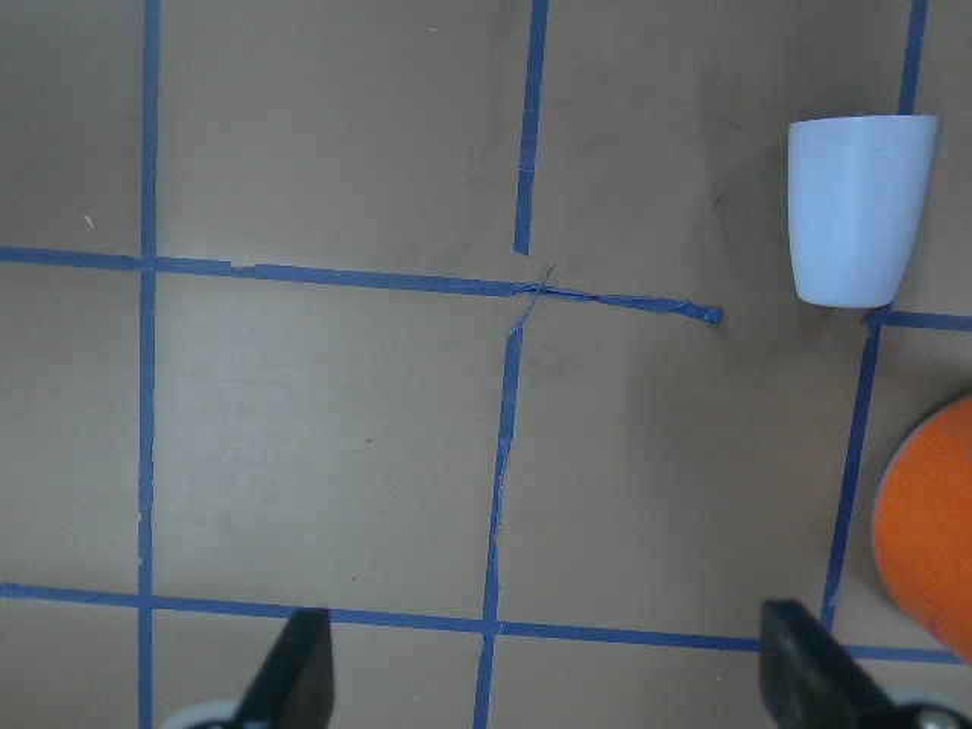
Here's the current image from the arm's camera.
Longest side of the cup near (x=858, y=167) — how long, in inches?
Answer: 4.2
Range to the cup near (x=858, y=167), in inches?
Answer: 15.4
